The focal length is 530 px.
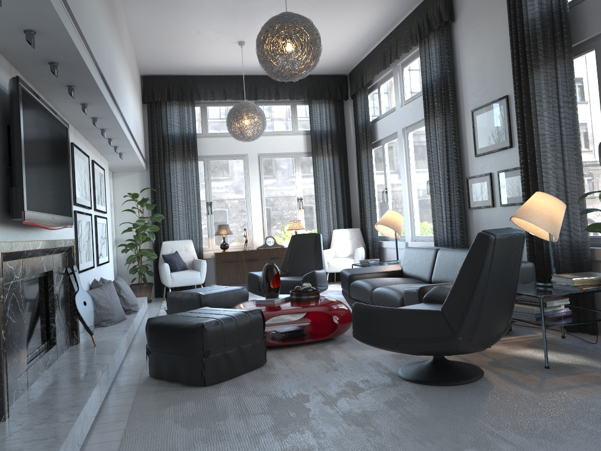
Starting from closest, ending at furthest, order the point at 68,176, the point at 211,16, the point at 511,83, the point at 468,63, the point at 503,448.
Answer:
the point at 503,448
the point at 68,176
the point at 511,83
the point at 468,63
the point at 211,16

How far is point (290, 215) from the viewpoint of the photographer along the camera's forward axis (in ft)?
27.4

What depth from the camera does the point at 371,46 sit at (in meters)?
7.16

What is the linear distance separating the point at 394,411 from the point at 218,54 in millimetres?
5779

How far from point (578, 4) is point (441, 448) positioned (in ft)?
11.0

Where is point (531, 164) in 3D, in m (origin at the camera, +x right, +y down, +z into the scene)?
(1.85, -0.49, 4.21)

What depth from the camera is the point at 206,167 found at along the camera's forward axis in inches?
316

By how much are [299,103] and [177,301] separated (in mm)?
4559

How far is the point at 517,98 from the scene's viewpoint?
4.28 metres

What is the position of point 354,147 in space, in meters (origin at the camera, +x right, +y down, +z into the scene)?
(0.88, -1.27, 8.57)

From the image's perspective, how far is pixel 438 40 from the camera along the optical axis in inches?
220

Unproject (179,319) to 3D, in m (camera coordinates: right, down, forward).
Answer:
(-0.76, 0.59, 3.33)

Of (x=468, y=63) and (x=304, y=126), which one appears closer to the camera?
(x=468, y=63)

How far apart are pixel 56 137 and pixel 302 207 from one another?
17.1 ft

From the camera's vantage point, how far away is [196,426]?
98.2 inches

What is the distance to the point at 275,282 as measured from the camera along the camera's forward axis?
441 centimetres

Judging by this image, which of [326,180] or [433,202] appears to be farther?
[326,180]

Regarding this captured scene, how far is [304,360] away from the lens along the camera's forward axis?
3563 millimetres

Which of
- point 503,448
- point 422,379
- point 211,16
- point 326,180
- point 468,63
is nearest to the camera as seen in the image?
point 503,448

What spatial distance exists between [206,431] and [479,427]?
119 cm

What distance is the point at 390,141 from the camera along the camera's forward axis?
7324 millimetres

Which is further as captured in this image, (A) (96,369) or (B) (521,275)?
(B) (521,275)

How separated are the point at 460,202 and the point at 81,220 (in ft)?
11.9
